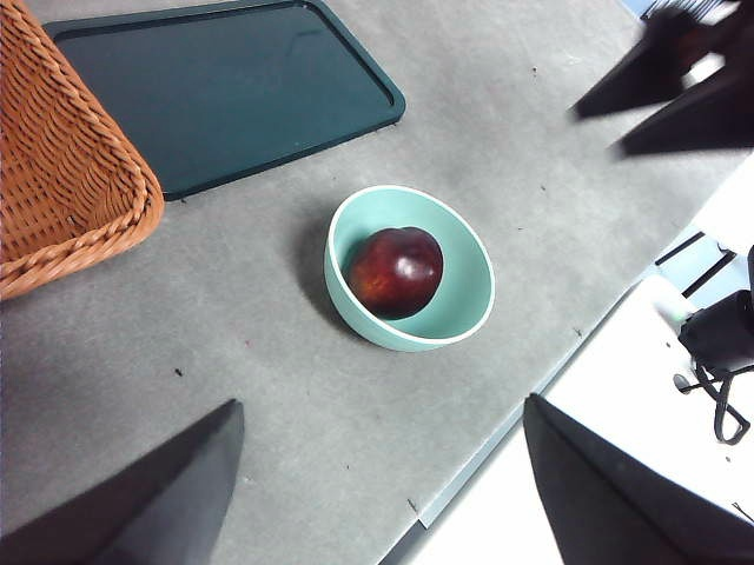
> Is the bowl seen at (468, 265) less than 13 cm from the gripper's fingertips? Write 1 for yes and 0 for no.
0
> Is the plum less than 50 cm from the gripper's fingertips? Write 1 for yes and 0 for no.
1
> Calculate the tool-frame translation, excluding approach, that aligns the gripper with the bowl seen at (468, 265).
right 5.9 cm, down 5.2 cm
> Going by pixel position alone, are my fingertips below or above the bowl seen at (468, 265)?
below
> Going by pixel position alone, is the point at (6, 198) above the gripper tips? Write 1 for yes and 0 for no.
1
